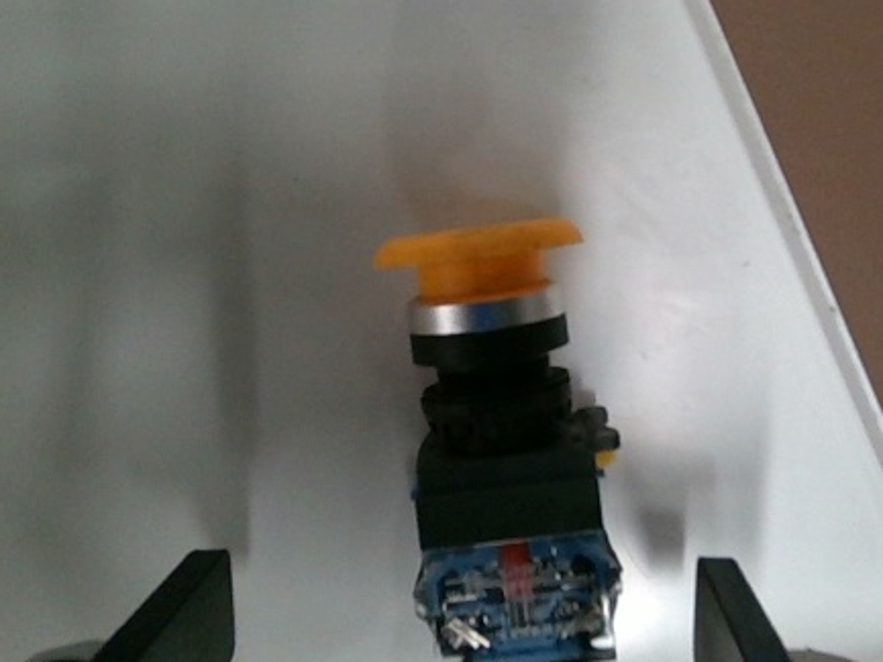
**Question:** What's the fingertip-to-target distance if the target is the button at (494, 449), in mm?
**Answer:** 39 mm

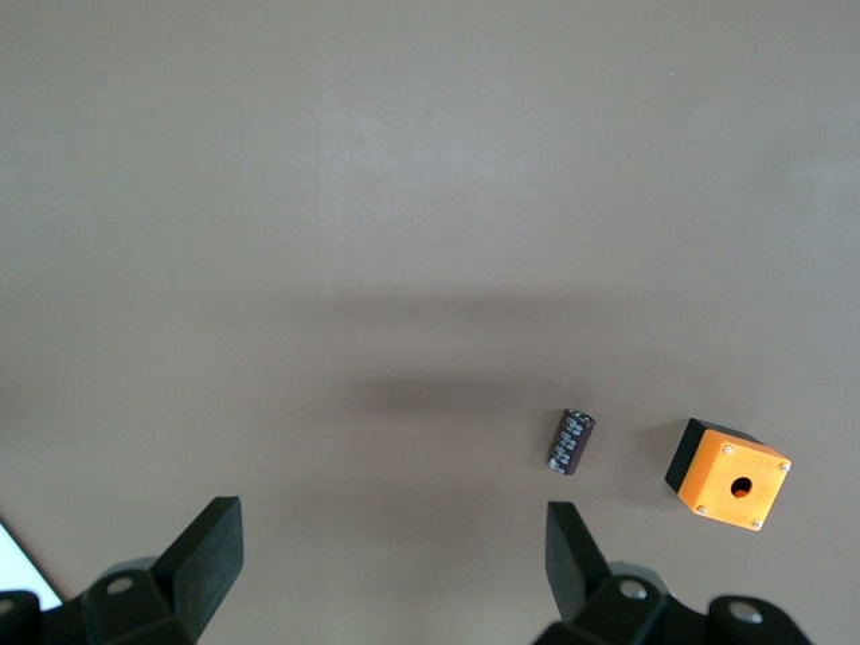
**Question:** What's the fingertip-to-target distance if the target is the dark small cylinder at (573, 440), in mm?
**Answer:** 388 mm

